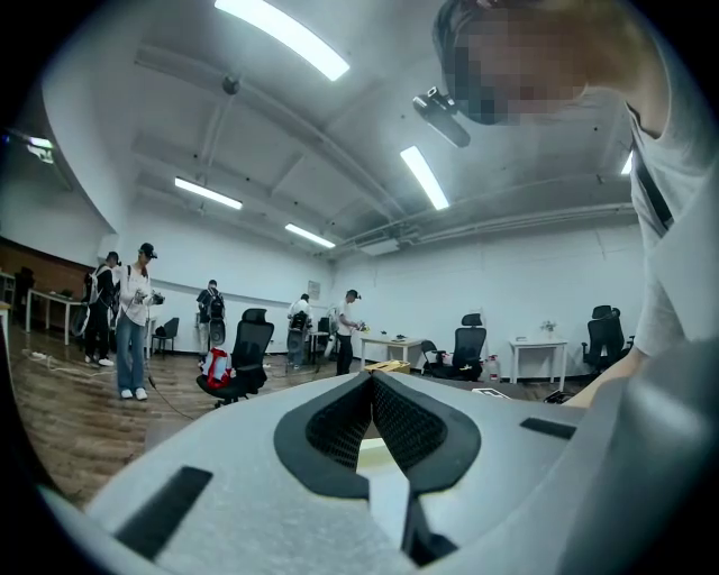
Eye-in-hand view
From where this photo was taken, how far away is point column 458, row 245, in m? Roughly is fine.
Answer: 3.33 meters.
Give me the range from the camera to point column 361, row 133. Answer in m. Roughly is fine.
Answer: 2.01 meters.
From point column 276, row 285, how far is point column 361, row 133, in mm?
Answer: 3974 millimeters.
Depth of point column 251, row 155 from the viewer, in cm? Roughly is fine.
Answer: 209 centimeters.
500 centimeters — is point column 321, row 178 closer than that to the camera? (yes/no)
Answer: Yes.
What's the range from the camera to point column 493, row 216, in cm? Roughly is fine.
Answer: 289 centimeters.
